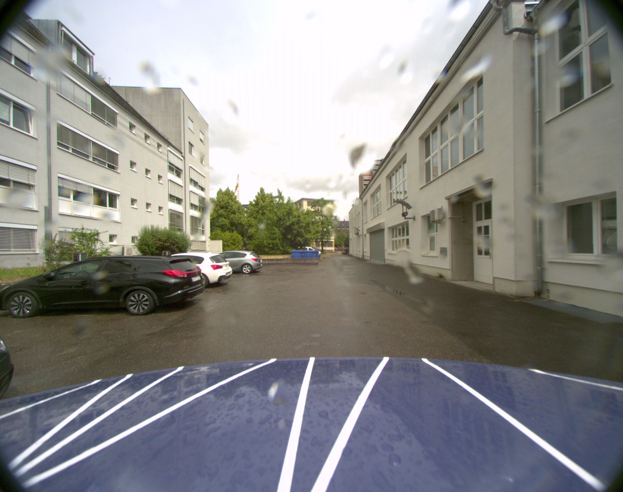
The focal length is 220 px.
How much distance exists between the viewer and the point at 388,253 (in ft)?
60.3

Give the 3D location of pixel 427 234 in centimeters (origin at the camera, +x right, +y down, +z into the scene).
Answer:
(617, -75, 1175)

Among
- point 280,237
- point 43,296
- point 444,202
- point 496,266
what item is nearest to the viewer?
point 43,296

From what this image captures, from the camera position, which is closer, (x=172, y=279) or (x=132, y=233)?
(x=172, y=279)

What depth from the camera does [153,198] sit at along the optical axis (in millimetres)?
20239

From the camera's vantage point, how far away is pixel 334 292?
8.41 meters

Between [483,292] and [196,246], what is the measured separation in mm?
29255

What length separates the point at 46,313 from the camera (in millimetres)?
5102

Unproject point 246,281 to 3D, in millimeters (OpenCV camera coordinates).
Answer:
(-3478, 1743, 11448)

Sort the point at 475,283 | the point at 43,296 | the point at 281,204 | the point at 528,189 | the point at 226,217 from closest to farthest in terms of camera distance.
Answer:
the point at 43,296, the point at 528,189, the point at 475,283, the point at 281,204, the point at 226,217

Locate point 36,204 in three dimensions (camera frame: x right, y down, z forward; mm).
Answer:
(-14288, -2299, 11321)

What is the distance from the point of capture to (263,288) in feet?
30.9

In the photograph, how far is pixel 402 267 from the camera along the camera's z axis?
14994mm

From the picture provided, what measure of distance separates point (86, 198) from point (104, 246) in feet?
16.9

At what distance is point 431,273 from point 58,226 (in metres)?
20.4

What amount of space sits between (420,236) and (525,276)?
6.19 m

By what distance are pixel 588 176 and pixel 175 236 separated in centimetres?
1917

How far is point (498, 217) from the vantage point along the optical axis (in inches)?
257

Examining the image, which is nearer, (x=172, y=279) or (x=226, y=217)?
(x=172, y=279)

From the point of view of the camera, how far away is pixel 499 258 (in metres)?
6.51

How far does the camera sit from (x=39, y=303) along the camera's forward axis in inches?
199

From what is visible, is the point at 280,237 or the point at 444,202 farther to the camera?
the point at 280,237

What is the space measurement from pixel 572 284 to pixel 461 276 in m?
3.81
